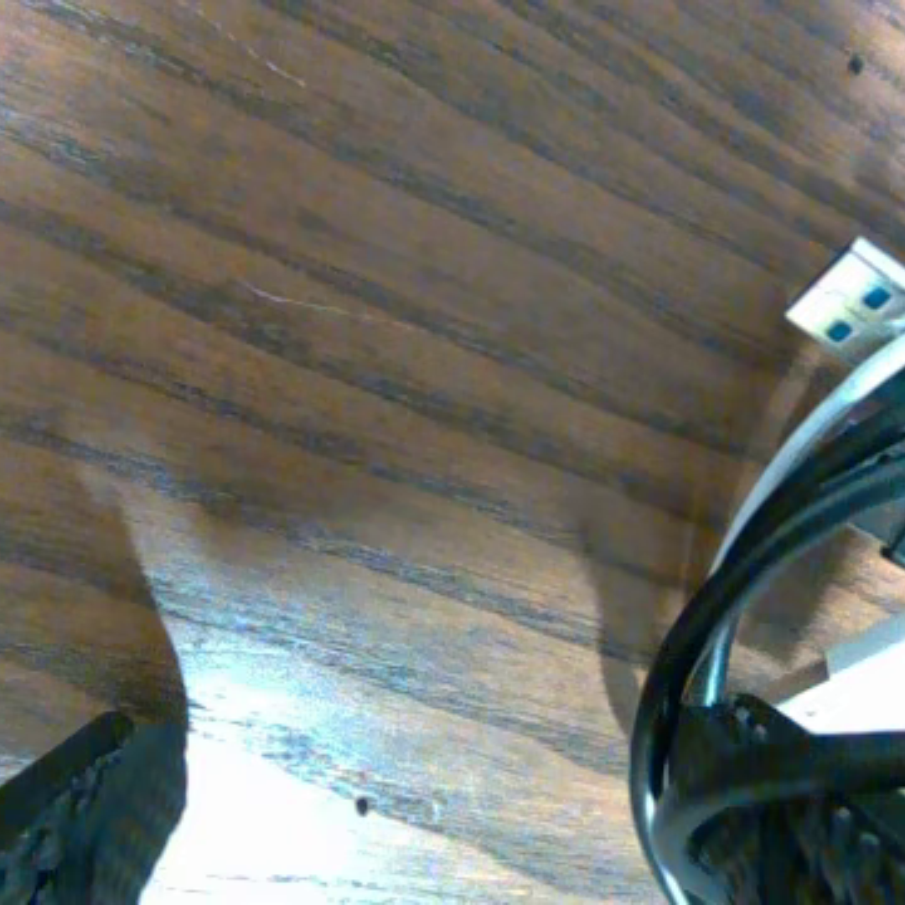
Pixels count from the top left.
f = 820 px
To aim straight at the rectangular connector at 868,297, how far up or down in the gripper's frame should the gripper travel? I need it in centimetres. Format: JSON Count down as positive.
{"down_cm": -4.5}

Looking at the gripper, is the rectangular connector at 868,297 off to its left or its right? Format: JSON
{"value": "right"}

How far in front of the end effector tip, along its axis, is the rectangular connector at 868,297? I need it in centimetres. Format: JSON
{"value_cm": 3.1}

